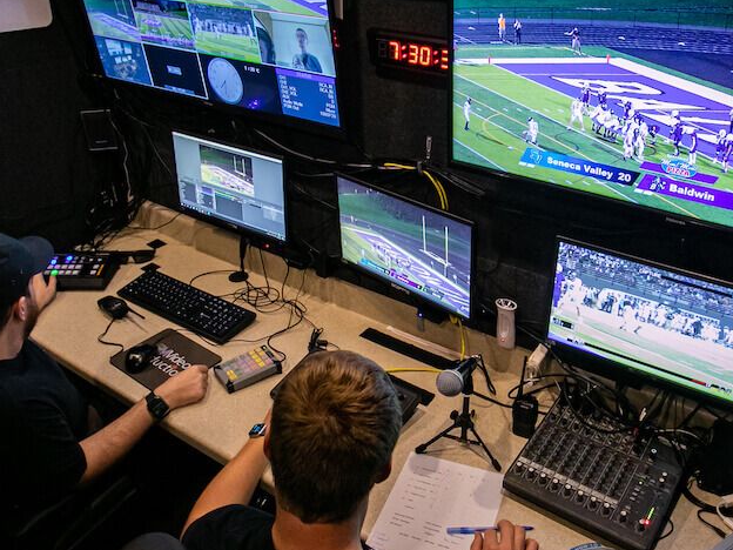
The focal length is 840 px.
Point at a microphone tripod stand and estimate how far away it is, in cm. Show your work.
Location: (463, 421)
Edge pixels: (461, 441), (477, 361)
Apparent size = √((477 - 461)² + (441 - 361)²) = 82 px
True size ≈ 16.5 cm
Distance from the camera = focal length · true size / apparent size = 840 · 16.5 / 82 = 169.0 cm
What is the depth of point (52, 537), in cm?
170.2
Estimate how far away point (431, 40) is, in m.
1.754
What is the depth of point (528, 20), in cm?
154.5
